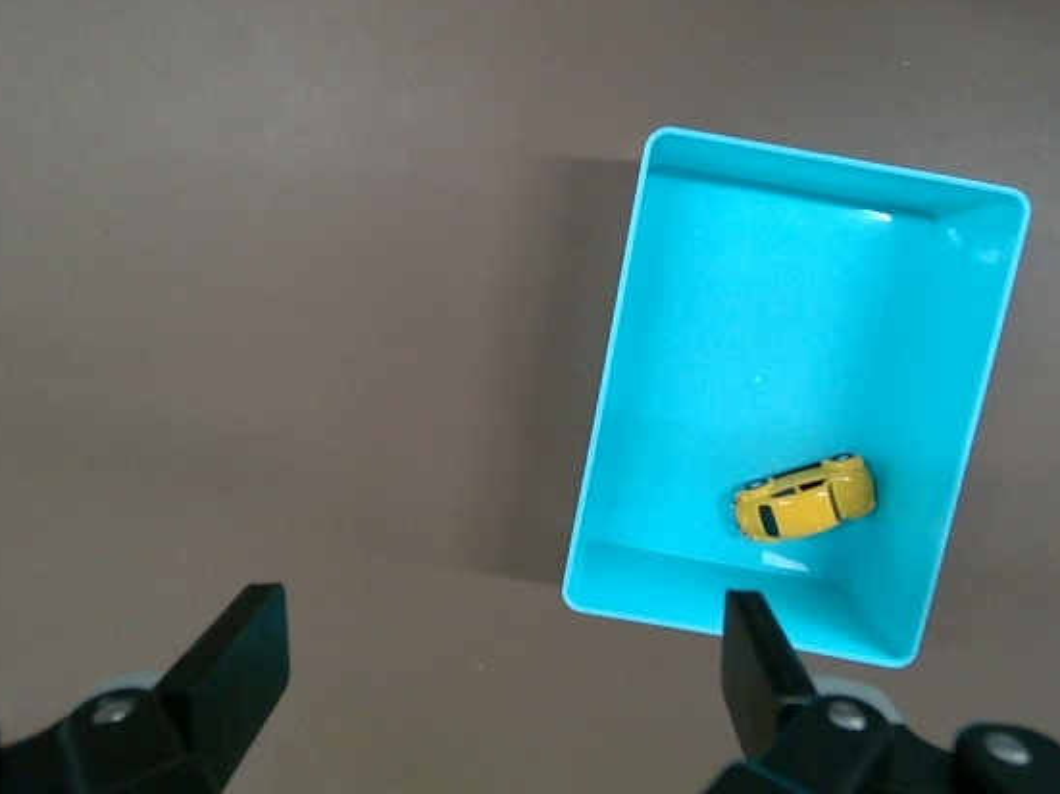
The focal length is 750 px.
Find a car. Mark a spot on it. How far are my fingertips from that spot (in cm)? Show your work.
Where the fingertips would meet: pixel (511, 606), depth ~ 16.4 cm
Car: pixel (805, 498), depth ~ 54.5 cm
Forward = object depth - fingertip depth = 54.5 - 16.4 = 38.1 cm
Right of the fingertips ~ 19.0 cm
Down from the fingertips ~ 6.0 cm
Straight-line distance = sqrt(forward**2 + right**2 + down**2) = sqrt(38.1**2 + 19.0**2 + 6.0**2) = 43.0 cm
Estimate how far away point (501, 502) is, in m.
0.594
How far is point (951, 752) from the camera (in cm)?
10.3
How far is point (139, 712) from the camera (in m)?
0.107
